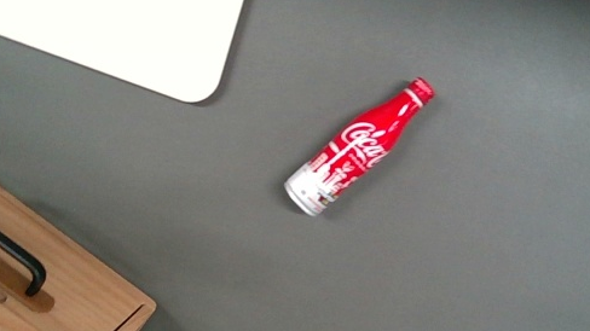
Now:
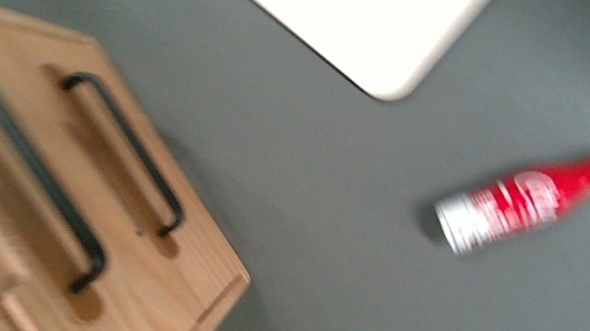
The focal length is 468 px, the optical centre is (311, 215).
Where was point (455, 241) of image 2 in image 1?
[305, 205]
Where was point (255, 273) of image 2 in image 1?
[160, 298]
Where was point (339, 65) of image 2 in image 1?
[153, 86]
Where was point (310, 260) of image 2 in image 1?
[201, 269]
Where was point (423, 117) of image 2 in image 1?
[245, 105]
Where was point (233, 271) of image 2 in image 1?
[133, 303]
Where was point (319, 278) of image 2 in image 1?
[216, 282]
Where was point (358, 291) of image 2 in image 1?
[255, 281]
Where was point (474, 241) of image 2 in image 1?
[323, 199]
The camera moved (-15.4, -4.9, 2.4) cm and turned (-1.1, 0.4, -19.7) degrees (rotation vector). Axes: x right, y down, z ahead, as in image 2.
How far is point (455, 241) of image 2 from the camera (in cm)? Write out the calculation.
Same point in image 1: (305, 205)
Lens distortion: small
Without the rotation = (305, 205) rotated by (1.1, -0.4, 19.7) degrees = (307, 194)
Shift in x = 307 - 455 = -148 px
Pixels from centre = 307 - 311 = -4 px
Depth = (focal length × move right - pixels from centre × move ahead) / shift = (468 × (-15.4) - (-4) × 2.4) / (-148) = (-7207.2 - (-9.6)) / (-148) = -7197.6 / (-148) = 48.6 cm
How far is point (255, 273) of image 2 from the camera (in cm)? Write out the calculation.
Same point in image 1: (160, 298)
Lens distortion: small
Without the rotation = (160, 298) rotated by (1.1, -0.4, 19.7) degrees = (139, 233)
Shift in x = 139 - 255 = -116 px
Pixels from centre = 139 - 311 = -172 px
Depth = (focal length × move right - pixels from centre × move ahead) / shift = (468 × (-15.4) - (-172) × 2.4) / (-116) = (-7207.2 - (-412.8)) / (-116) = -6794.4 / (-116) = 58.6 cm
